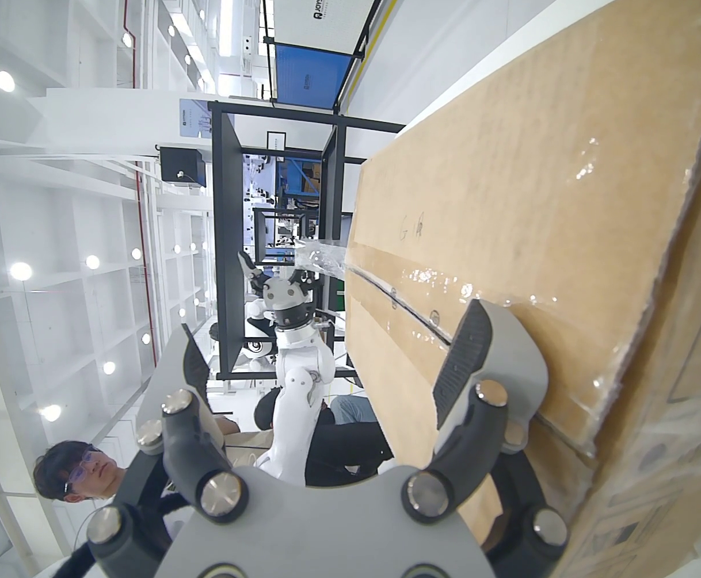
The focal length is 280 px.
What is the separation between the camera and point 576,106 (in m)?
0.08

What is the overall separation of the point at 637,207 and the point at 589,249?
0.01m

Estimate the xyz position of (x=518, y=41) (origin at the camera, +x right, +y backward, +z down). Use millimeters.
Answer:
(184, -293, -270)

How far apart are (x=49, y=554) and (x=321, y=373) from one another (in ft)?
12.69

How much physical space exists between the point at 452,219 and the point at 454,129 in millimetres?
48

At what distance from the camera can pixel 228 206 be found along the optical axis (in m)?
0.81

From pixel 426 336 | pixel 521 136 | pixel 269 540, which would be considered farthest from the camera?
pixel 426 336

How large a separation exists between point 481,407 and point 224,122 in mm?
912

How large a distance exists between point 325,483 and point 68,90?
4344mm

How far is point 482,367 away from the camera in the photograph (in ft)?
0.26

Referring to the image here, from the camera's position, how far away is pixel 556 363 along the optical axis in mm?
82

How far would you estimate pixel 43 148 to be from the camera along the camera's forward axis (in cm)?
274.9

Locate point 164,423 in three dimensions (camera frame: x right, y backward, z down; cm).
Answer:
(-4.8, -6.8, 3.5)

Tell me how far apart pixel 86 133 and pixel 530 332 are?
432.1 cm

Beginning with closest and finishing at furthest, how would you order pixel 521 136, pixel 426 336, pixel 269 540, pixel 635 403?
pixel 269 540, pixel 635 403, pixel 521 136, pixel 426 336

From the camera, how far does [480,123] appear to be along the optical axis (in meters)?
0.12

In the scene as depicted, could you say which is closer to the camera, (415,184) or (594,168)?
(594,168)

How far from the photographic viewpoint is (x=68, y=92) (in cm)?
259.3

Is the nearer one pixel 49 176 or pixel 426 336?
pixel 426 336

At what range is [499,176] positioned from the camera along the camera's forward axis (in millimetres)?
110

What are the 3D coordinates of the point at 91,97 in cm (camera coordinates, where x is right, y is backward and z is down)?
(-274.2, -266.4, -203.7)

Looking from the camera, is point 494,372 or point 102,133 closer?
point 494,372

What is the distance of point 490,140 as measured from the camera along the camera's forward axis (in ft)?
0.38
